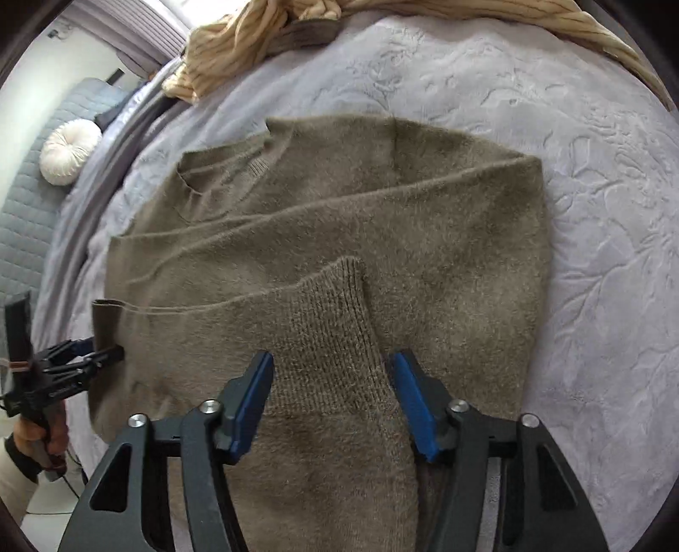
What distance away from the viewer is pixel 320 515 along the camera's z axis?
109 mm

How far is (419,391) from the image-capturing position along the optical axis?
0.08 metres

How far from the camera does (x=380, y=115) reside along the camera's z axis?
0.489ft

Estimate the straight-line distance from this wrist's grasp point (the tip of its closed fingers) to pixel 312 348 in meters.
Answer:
0.01

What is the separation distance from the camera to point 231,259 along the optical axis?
0.17m

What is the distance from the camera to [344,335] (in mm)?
127

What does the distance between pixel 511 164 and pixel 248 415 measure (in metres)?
0.17

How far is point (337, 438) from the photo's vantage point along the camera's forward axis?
11.8 cm

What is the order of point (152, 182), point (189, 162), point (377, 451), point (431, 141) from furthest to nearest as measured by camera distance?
point (152, 182) → point (189, 162) → point (431, 141) → point (377, 451)

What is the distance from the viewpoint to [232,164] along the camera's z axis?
0.21 m

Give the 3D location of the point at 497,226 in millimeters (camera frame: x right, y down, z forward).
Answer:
(83, -33, 113)

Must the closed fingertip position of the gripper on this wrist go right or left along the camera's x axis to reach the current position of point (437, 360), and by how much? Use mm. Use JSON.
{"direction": "right", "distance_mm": 47}

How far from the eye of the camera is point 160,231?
0.23m

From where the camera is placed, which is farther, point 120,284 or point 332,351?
point 120,284

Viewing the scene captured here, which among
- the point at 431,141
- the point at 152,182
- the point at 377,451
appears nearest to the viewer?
the point at 377,451

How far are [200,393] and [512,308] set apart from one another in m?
0.20

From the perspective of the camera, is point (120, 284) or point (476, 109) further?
point (120, 284)

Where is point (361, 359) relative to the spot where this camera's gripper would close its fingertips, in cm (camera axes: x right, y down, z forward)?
(1.2, -0.3, -0.7)

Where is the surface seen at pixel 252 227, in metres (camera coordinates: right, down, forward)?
(-0.055, -0.043, 0.164)

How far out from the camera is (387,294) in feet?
0.42

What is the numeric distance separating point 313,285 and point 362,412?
70 millimetres

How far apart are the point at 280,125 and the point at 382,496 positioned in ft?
0.84

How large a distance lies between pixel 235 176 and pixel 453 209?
0.585ft

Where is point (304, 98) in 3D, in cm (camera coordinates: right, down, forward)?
(-2.9, -17.9, 19.2)

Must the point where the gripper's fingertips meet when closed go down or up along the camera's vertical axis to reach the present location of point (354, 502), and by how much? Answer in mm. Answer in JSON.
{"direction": "down", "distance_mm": 75}

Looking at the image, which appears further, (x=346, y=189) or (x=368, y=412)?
(x=346, y=189)

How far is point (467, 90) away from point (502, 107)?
0.106 ft
